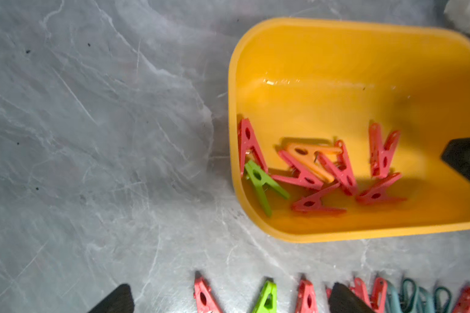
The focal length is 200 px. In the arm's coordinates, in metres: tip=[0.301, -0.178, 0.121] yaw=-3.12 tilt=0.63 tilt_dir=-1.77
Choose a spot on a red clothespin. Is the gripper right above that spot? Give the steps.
Red clothespin: pixel (207, 306)
Where the gripper would land: (218, 248)
Error right in the image ~ -0.010 m
Error up in the image ~ -0.047 m
Image right, in the arm's axes = (cos(yaw), sin(yaw)) = (cos(-3.12), sin(-3.12)) = (-1.000, -0.022)
Image up, in the arm's axes = (-sin(yaw), cos(yaw)) = (0.022, -1.000)
Move = error right * image right + error up * image up = -0.010 * (-1.000, -0.022) + (-0.047) * (0.022, -1.000) = (0.009, 0.047) m
Target = tip + move = (0.301, -0.178) + (0.009, 0.047) = (0.310, -0.131) m
Length of the move = sqrt(0.009**2 + 0.047**2) = 0.048 m
Lined up (within 0.02 m)? 0.048 >= 0.02, so no
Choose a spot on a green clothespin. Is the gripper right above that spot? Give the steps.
Green clothespin: pixel (266, 307)
Where the gripper would land: (218, 248)
Error right in the image ~ 0.047 m
Error up in the image ~ -0.052 m
Image right, in the arm's axes = (cos(yaw), sin(yaw)) = (cos(-3.12), sin(-3.12)) = (-1.000, -0.022)
Image up, in the arm's axes = (-sin(yaw), cos(yaw)) = (0.022, -1.000)
Move = error right * image right + error up * image up = 0.047 * (-1.000, -0.022) + (-0.052) * (0.022, -1.000) = (-0.048, 0.051) m
Target = tip + move = (0.301, -0.178) + (-0.048, 0.051) = (0.253, -0.127) m
Length of the move = sqrt((-0.048)**2 + 0.051**2) = 0.070 m
Lined up (within 0.02 m)? 0.070 >= 0.02, so no
